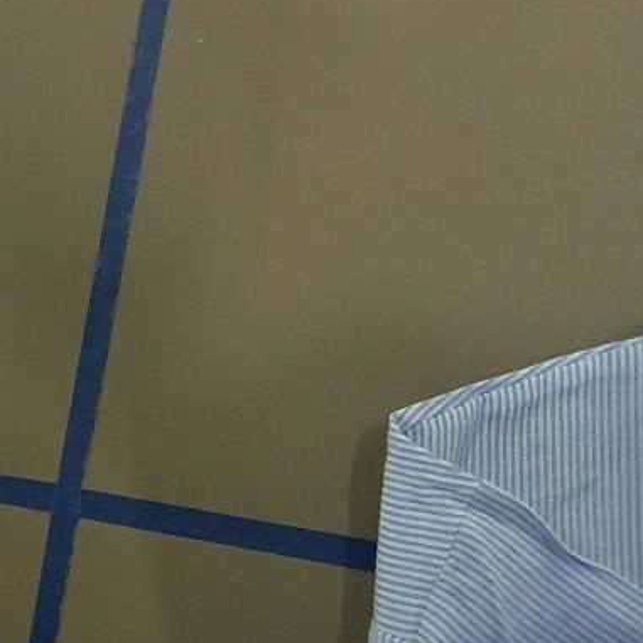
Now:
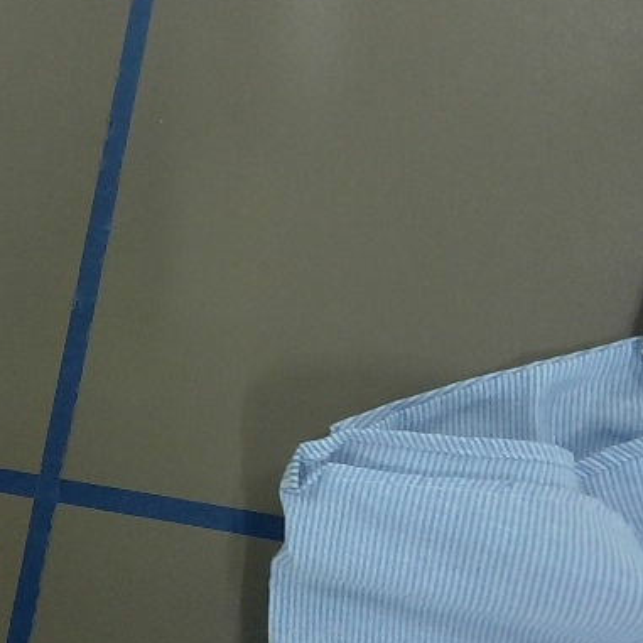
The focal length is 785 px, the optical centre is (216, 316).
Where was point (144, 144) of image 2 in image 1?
[180, 71]
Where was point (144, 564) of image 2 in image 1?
[186, 595]
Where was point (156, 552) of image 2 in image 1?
[200, 581]
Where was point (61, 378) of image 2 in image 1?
[81, 366]
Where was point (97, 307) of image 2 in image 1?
[124, 278]
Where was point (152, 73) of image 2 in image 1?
out of view
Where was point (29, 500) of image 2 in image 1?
[45, 515]
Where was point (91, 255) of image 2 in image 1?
[116, 212]
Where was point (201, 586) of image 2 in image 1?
[257, 623]
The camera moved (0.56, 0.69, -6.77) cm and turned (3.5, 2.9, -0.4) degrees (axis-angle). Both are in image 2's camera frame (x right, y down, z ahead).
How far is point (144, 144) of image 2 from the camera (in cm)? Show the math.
Match in image 1: (180, 71)
Lens distortion: small
With the camera's turn undone = (180, 71) rotated by (-3.5, -2.9, 0.4) degrees = (143, 122)
Shift in y = 122 − 144 = -22 px
Pixels from centre = 122 − 316 = -194 px
Depth = (focal length × move down − pixels from centre × move ahead) ÷ shift = (785 × 0.69 − (-194) × (-6.77)) ÷ (-22) = (541.65 − 1313.38) ÷ (-22) = -771.73 ÷ (-22) = 35.1 cm
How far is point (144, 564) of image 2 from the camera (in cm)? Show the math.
Match in image 1: (186, 595)
Lens distortion: small
With the camera's turn undone = (186, 595) rotated by (-3.5, -2.9, 0.4) degrees = (143, 651)
Shift in y = 651 − 564 = 87 px
Pixels from centre = 651 − 316 = 335 px
Depth = (focal length × move down − pixels from centre × move ahead) ÷ shift = (785 × 0.69 − 335 × (-6.77)) ÷ 87 = (541.65 − (-2267.95)) ÷ 87 = 2809.6 ÷ 87 = 32.3 cm
